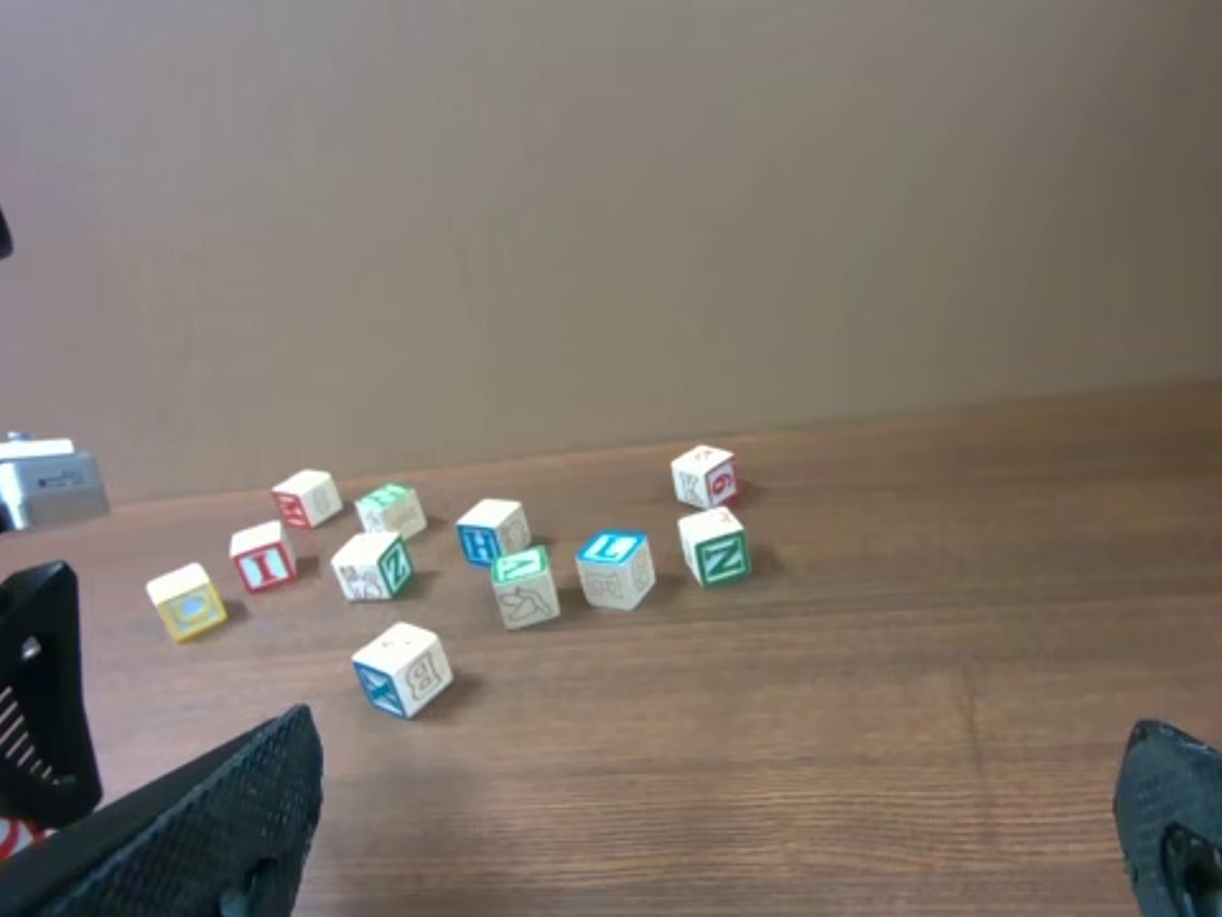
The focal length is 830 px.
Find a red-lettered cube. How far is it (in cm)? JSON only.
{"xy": [260, 548], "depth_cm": 51.7}
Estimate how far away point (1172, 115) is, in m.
0.521
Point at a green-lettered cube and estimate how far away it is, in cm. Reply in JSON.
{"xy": [714, 533], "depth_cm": 45.1}
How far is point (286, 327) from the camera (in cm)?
62.1
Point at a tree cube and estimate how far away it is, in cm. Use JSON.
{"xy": [403, 666], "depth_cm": 38.4}
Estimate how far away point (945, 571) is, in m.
0.434
